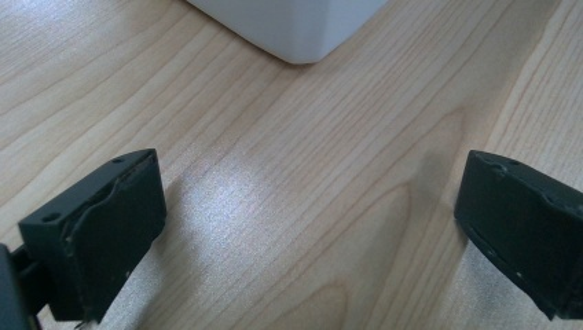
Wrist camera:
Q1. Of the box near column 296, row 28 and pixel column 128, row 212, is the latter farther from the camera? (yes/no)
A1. no

